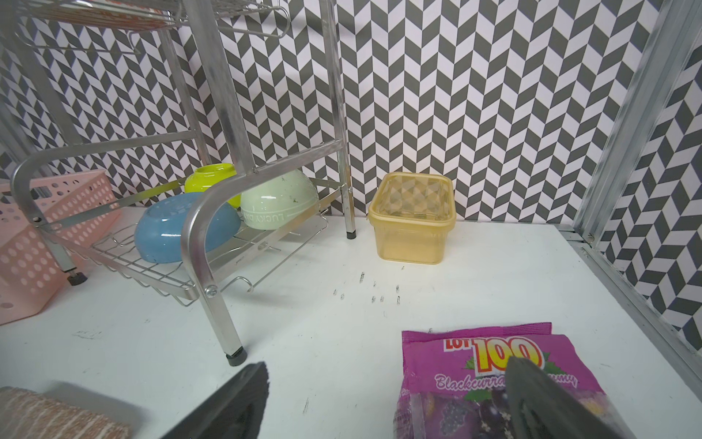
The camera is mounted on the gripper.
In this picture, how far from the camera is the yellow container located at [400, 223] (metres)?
0.305
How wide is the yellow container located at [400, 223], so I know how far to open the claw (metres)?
0.107
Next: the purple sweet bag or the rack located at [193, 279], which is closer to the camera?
purple sweet bag
